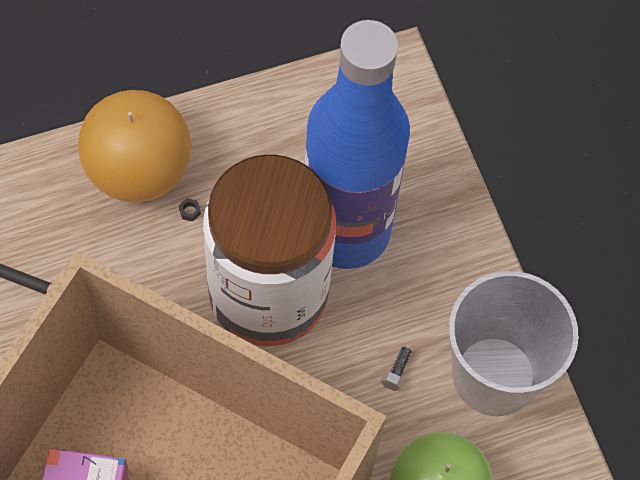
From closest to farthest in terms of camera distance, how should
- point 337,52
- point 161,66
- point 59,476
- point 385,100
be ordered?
point 385,100
point 59,476
point 337,52
point 161,66

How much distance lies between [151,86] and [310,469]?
112.1 centimetres

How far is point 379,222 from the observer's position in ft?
3.156

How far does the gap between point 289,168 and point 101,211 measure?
0.180 m

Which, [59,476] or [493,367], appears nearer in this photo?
[59,476]

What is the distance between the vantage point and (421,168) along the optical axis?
1047 mm

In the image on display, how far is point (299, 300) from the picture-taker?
36.48 inches

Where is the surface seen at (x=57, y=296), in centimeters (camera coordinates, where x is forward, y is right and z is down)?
(87.1, -14.7, 3.2)

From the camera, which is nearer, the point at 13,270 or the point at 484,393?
the point at 484,393

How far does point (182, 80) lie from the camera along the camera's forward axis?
200.9cm

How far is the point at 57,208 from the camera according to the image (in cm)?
102.5

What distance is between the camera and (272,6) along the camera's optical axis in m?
2.060

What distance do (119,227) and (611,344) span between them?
3.270 ft

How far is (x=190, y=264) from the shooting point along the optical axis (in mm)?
1012

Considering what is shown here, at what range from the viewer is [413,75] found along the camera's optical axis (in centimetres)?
107.7

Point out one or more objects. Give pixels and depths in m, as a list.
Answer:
- bottle (361,143): 0.872 m
- jar (269,249): 0.878 m

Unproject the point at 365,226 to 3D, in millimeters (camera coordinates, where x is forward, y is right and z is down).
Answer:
(957, 28, -8)

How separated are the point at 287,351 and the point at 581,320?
96.5 centimetres
